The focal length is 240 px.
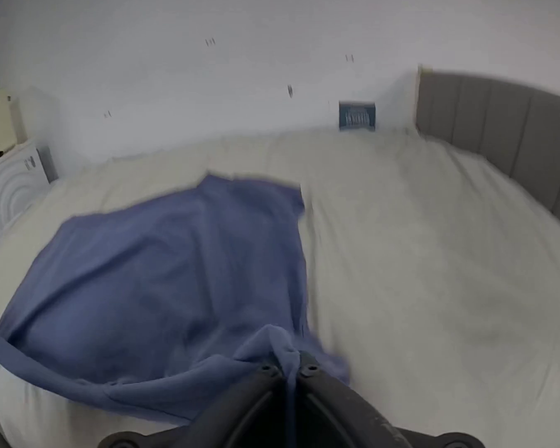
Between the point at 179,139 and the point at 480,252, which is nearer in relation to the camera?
the point at 480,252

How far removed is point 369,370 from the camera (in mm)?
175

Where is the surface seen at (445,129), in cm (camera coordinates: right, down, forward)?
(59.1, -36.7, 68.1)

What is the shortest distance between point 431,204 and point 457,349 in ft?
0.925

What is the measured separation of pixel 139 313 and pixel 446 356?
348 mm

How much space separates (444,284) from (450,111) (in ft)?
2.444

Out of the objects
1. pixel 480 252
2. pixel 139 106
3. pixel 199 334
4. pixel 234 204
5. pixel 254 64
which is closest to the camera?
pixel 199 334

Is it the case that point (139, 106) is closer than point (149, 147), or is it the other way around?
point (139, 106)

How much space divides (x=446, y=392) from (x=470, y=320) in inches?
3.71

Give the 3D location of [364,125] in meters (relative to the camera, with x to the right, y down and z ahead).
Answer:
(0.405, -0.490, 1.050)

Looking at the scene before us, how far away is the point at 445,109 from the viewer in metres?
0.661

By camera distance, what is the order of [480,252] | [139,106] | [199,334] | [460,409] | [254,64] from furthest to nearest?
[139,106], [254,64], [480,252], [199,334], [460,409]

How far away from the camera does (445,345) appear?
17.8 centimetres

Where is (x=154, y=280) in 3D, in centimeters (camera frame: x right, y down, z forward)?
(-17.1, 7.2, 28.6)

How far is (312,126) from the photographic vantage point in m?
1.072

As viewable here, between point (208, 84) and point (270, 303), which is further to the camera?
point (208, 84)

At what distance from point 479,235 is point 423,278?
0.542 ft

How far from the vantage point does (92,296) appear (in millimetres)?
264

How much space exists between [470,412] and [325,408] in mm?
197

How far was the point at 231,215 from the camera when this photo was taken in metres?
0.380

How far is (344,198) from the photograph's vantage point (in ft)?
1.356

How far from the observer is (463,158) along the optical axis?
0.527 metres

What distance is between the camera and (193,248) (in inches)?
13.08
